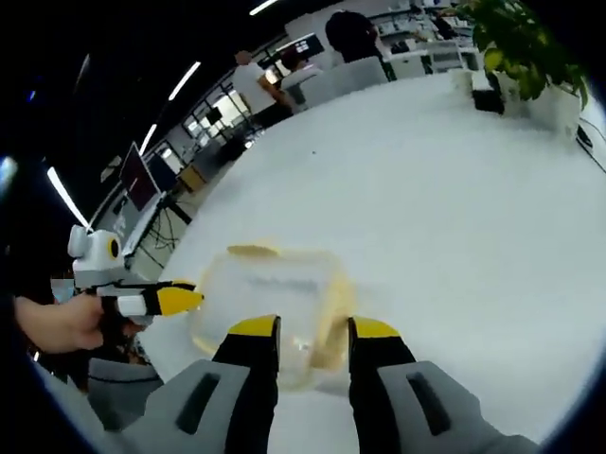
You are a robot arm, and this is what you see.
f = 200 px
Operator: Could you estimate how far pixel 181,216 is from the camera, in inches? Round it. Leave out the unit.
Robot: 32
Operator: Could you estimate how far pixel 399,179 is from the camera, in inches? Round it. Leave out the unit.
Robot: 10
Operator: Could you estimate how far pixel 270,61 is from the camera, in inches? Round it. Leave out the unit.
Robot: 147
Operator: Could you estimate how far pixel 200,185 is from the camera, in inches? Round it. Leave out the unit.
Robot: 170
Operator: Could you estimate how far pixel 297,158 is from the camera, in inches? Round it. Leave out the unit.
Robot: 20
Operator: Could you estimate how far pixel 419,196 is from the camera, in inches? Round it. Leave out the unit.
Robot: 9
